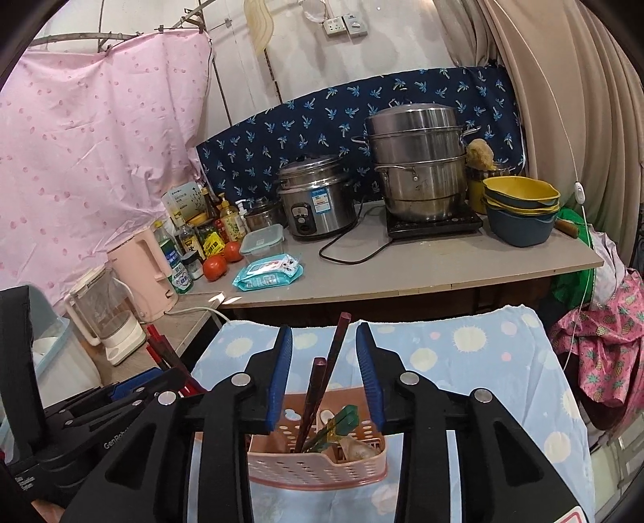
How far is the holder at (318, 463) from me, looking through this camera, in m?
~0.165 m.
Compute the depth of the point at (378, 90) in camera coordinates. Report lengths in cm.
~75.5 cm.
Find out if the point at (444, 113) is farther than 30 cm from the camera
Yes.
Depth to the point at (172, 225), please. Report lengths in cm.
~95.1 cm.
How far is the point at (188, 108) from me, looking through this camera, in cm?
~85.9 cm.
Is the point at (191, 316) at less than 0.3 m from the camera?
No.
